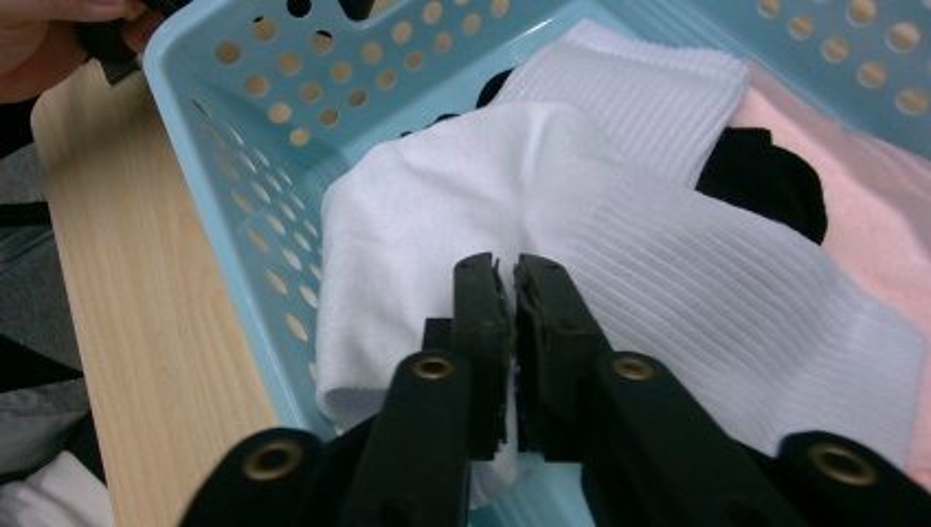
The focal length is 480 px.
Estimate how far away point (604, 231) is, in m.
0.128
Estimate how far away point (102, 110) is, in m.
0.277
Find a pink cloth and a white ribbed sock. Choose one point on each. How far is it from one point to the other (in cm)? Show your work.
Pink cloth: at (875, 174), depth: about 15.8 cm
White ribbed sock: at (657, 93), depth: about 15.8 cm
Gap in the image plane: about 7.7 cm
Depth gap = 15.8 - 15.8 = 0.0 cm
Total distance = sqrt(gap in the image plane^2 + depth gap^2) = sqrt(7.7^2 + 0.0^2) = 7.7 cm
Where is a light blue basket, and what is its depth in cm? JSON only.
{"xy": [286, 88], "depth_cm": 18.7}
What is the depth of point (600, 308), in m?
0.114
